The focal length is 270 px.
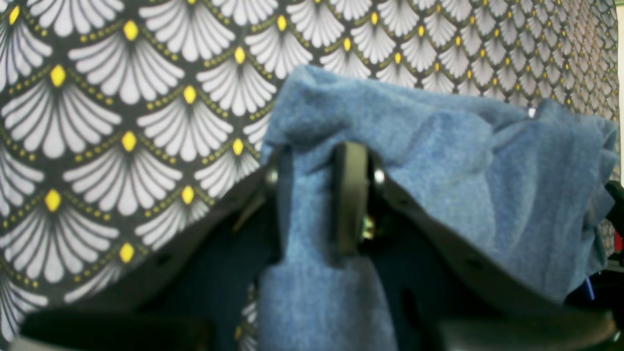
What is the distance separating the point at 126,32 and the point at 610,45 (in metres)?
0.603

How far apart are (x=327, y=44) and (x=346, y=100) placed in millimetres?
44

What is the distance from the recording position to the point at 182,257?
0.204ft

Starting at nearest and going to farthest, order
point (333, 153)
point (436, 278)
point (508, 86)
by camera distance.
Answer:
point (436, 278) < point (333, 153) < point (508, 86)

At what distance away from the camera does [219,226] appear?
7.4cm

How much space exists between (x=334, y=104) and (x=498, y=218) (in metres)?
0.140

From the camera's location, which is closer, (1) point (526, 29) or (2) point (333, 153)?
(2) point (333, 153)

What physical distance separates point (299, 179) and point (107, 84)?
75 mm

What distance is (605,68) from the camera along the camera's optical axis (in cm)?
37.0

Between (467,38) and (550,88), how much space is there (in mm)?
148

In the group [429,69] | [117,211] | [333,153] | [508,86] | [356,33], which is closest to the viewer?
[117,211]

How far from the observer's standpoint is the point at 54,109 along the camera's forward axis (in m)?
0.082

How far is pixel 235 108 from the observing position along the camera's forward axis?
0.364ft

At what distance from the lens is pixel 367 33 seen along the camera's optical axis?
0.148 metres

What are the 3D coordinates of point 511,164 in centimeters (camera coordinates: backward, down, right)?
(-17.5, -0.9, 12.9)

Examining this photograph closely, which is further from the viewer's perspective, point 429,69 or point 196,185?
point 429,69

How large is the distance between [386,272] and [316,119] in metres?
0.064

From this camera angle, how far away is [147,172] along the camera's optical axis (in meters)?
0.095

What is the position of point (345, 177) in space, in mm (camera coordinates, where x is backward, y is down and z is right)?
(-97, 0, 10)

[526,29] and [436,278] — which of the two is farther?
[526,29]

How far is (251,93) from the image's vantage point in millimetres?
114

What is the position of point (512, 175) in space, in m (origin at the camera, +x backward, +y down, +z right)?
(-0.174, -0.002, 0.129)

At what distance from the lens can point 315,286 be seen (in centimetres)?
10.7
